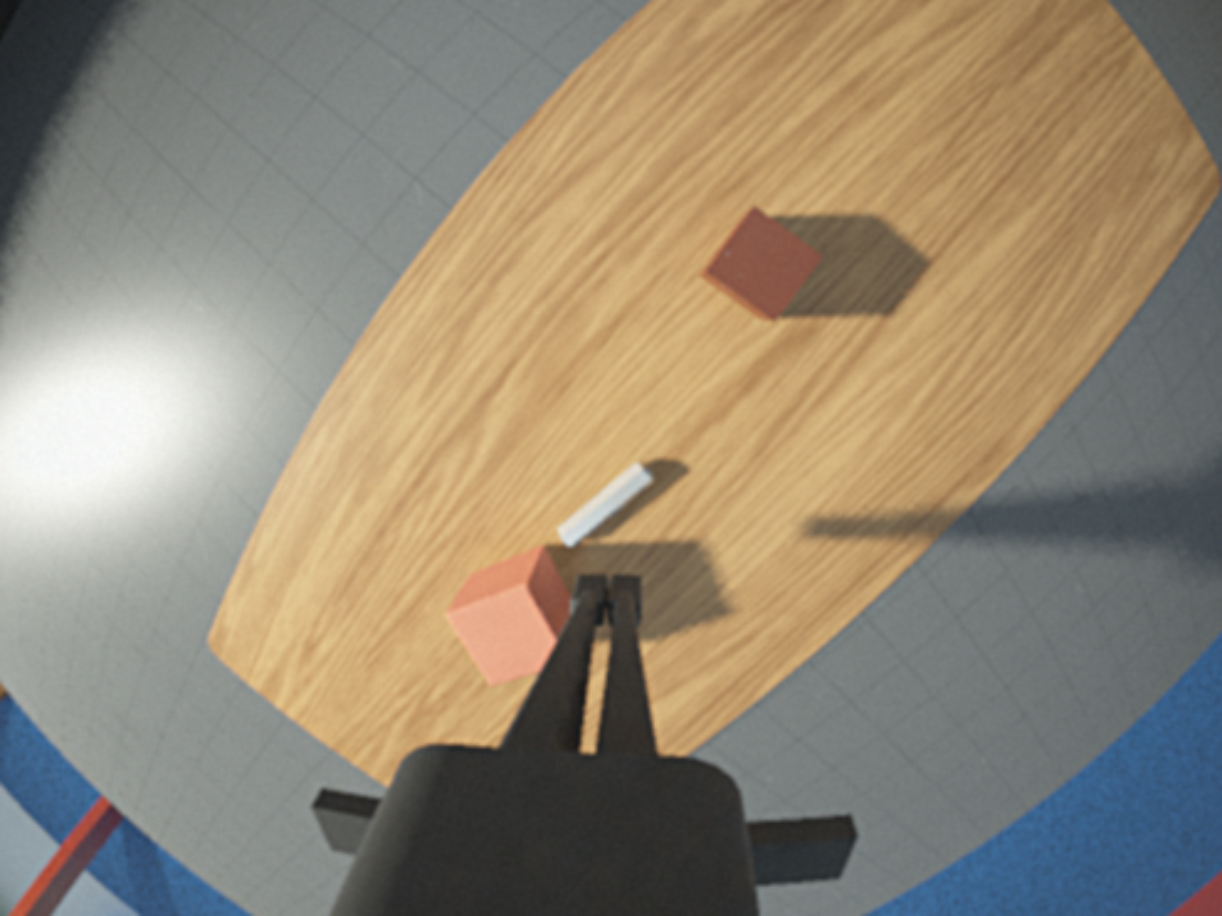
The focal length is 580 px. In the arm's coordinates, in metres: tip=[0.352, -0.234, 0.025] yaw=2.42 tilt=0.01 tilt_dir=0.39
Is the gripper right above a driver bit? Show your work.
Driver bit: at (606, 504)
Going straight down, the gripper lands at: (616, 534)
Offset right in the image ≈ -0.003 m
Offset up in the image ≈ 0.014 m
Image right, in the arm's axes = (cos(yaw), sin(yaw)) = (cos(2.42), sin(2.42)) = (-0.751, 0.661)
Image up, in the arm's axes = (-sin(yaw), cos(yaw)) = (-0.661, -0.751)
Move = offset right · image right + offset up · image up = -0.003 · (-0.751, 0.661) + 0.014 · (-0.661, -0.751) = (-0.007, -0.012) m
Goal = tip + move = (0.352, -0.234) + (-0.007, -0.012) = (0.345, -0.246) m
Distance to move = √((-0.007)² + (-0.012)²) = 0.014 m
Lined up (within 0.02 m)? 0.014 < 0.02, so yes
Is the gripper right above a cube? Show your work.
Cube: at (512, 616)
Going straight down, the gripper lands at: (616, 534)
Offset right in the image ≈ -0.033 m
Offset up in the image ≈ -0.017 m
Image right, in the arm's axes = (cos(yaw), sin(yaw)) = (cos(2.42), sin(2.42)) = (-0.751, 0.661)
Image up, in the arm's axes = (-sin(yaw), cos(yaw)) = (-0.661, -0.751)
Move = offset right · image right + offset up · image up = -0.033 · (-0.751, 0.661) + (-0.017) · (-0.661, -0.751) = (0.036, -0.009) m
Goal = tip + move = (0.352, -0.234) + (0.036, -0.009) = (0.388, -0.243) m
Distance to move = √(0.036² + (-0.009)²) = 0.037 m
Lined up (within 0.02 m)? 0.037 ≥ 0.02, so no
